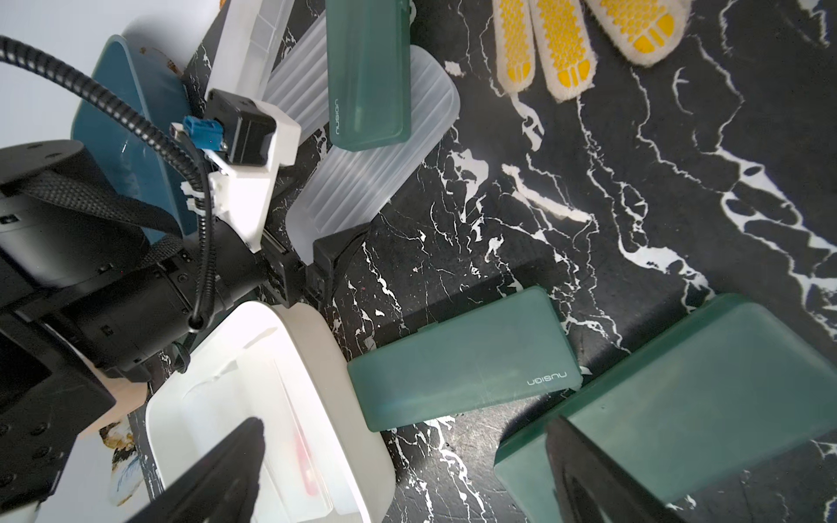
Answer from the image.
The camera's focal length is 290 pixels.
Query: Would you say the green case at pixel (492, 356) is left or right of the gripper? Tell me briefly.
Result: The answer is right.
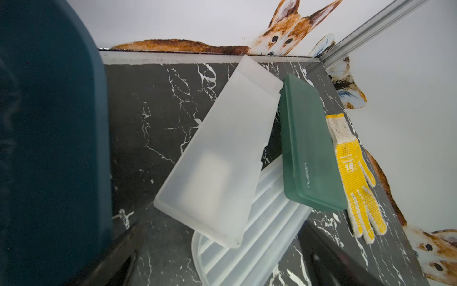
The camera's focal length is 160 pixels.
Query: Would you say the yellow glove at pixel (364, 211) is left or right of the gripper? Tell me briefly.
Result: The answer is right.
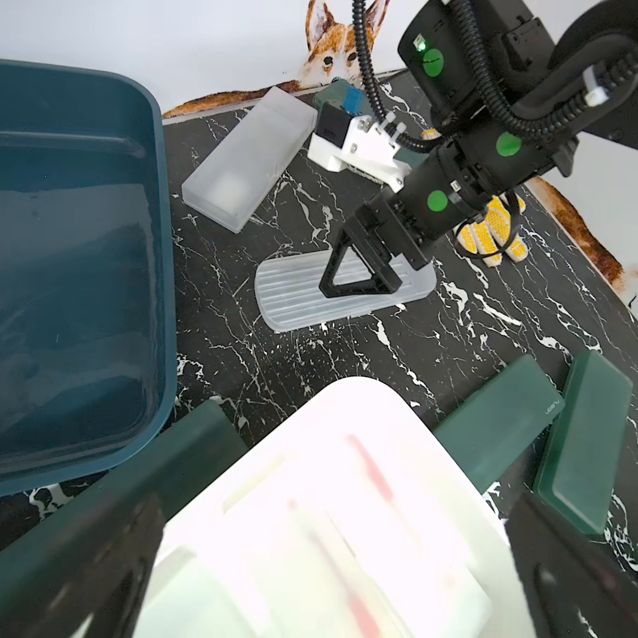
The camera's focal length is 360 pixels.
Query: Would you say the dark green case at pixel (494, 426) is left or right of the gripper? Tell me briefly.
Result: The answer is right.
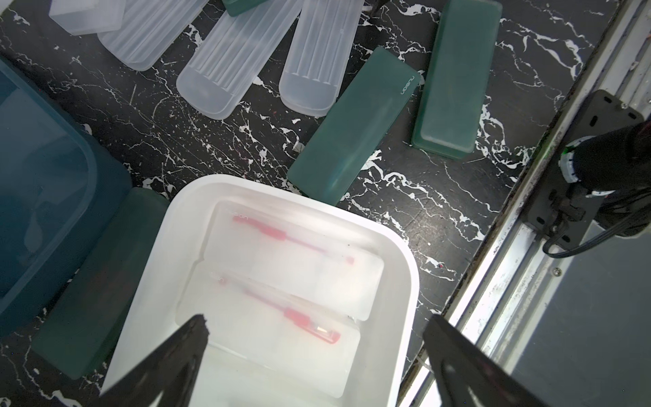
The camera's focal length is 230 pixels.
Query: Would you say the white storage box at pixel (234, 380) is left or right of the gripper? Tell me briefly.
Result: The answer is left.
